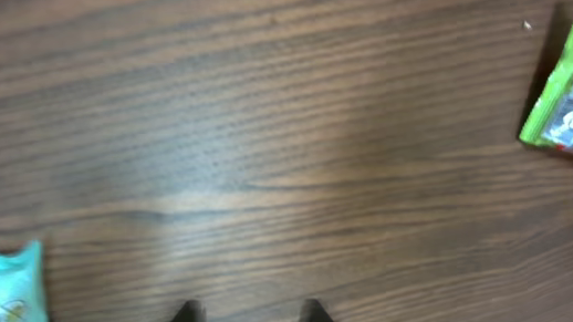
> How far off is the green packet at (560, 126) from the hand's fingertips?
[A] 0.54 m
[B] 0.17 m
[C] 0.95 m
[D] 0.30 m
[D] 0.30 m
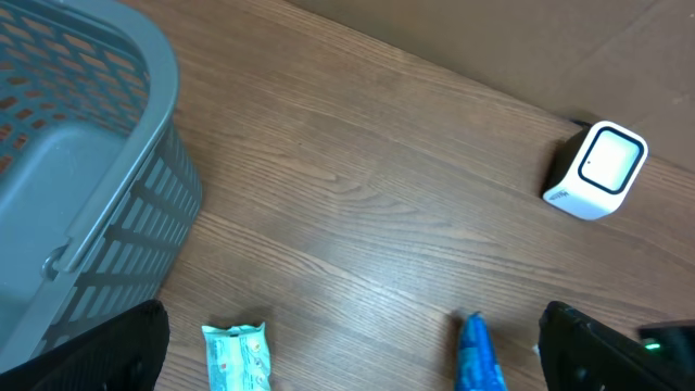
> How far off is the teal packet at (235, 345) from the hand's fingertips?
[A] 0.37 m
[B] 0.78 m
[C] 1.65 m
[A] 0.37 m
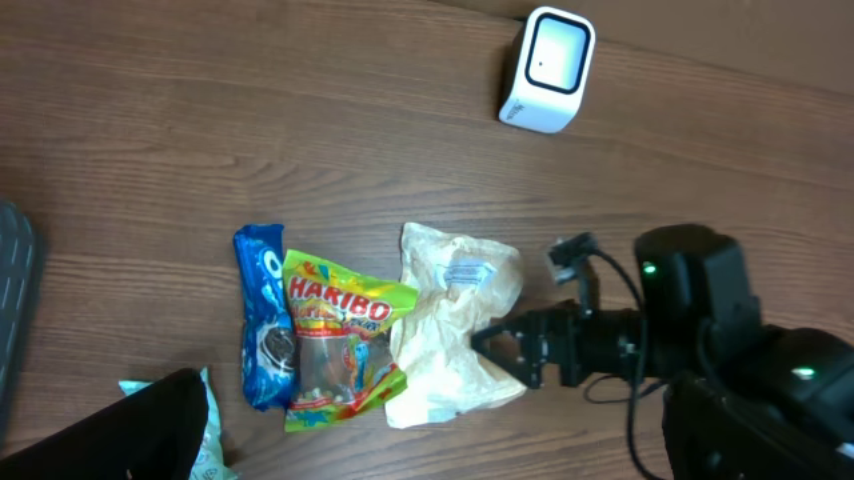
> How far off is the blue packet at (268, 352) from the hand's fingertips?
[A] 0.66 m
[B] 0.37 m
[B] 0.37 m
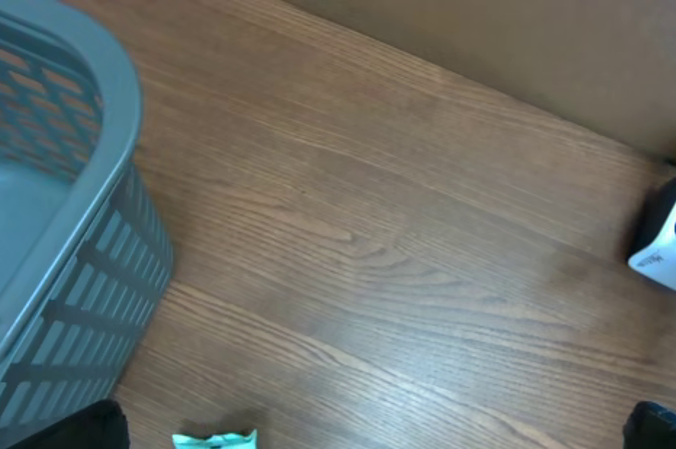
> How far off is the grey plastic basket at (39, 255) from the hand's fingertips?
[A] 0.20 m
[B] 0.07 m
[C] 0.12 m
[A] 0.20 m
